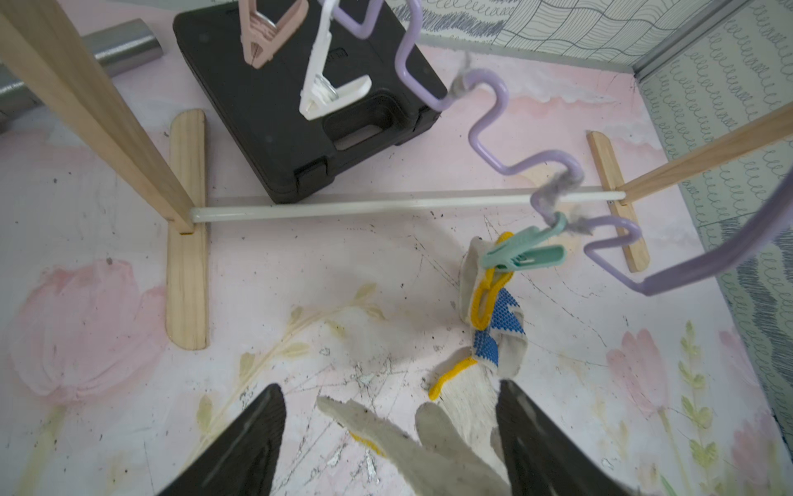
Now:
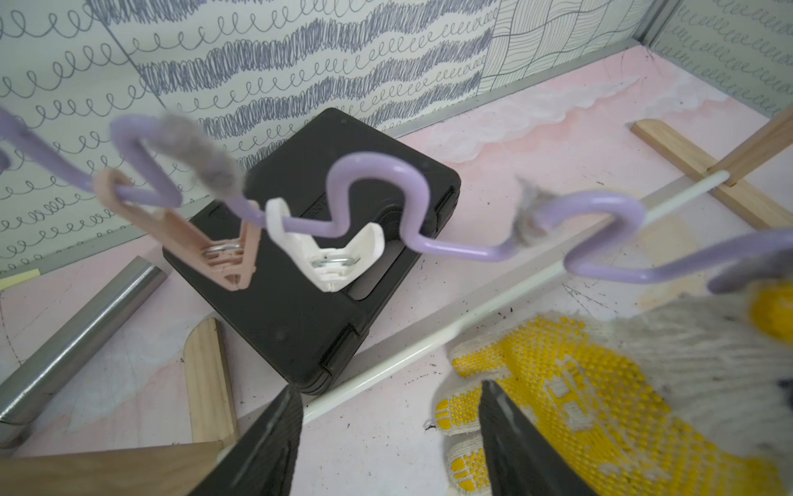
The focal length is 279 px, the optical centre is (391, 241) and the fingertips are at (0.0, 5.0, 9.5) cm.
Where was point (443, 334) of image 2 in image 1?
[387, 204]
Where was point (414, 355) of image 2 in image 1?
[361, 208]
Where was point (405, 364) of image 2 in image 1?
[353, 211]
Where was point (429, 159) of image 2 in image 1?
[431, 69]
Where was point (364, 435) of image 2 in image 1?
[305, 247]
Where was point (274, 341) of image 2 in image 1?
[262, 140]
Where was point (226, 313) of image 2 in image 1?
[221, 103]
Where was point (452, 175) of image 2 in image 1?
[442, 89]
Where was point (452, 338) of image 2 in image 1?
[392, 210]
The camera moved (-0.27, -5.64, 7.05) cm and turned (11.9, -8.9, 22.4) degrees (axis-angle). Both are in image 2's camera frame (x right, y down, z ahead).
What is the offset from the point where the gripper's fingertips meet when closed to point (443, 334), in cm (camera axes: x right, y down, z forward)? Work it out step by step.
In image 1: (387, 204)
Lens distortion: small, but non-square pixels can throw off triangulation
Estimated depth ~ 24.3 cm
Right of the camera ~ 4.6 cm
Down from the camera ~ 7.6 cm
Offset = (right, down, depth) - fingertips = (4.6, 7.6, 24.3) - (0.0, 5.0, 9.5) = (4.6, 2.6, 14.8) cm
If I closed now, would that point be between the fingertips? no
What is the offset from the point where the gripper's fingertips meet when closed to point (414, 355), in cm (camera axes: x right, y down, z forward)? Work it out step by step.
In image 1: (361, 208)
Lens distortion: small, but non-square pixels can throw off triangulation
Estimated depth ~ 23.6 cm
Right of the camera ~ 2.0 cm
Down from the camera ~ 9.0 cm
Offset = (right, down, depth) - fingertips = (2.0, 9.0, 23.6) - (0.0, 5.0, 9.5) = (2.0, 4.0, 14.1) cm
If I closed now, would that point be between the fingertips? no
